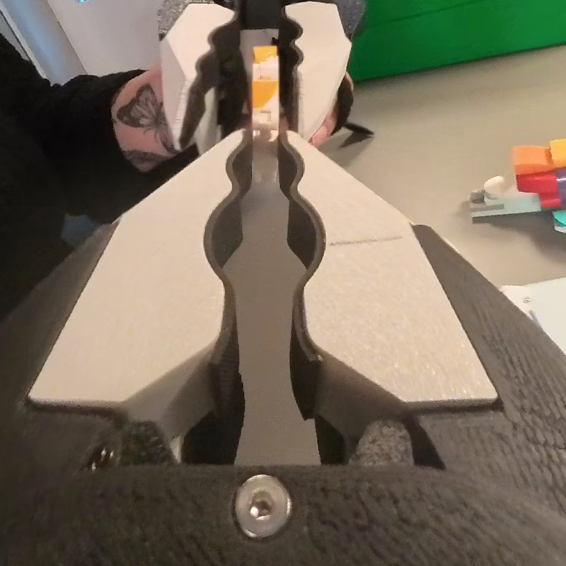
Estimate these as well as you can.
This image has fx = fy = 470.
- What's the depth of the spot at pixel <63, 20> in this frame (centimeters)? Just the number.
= 278
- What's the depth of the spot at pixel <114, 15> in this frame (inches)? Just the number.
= 106
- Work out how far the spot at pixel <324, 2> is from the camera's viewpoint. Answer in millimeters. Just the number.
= 202
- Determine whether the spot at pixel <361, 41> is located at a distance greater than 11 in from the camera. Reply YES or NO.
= YES.
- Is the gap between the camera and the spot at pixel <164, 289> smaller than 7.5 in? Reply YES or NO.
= YES.
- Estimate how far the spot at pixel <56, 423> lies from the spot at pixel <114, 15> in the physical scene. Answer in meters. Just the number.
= 3.31
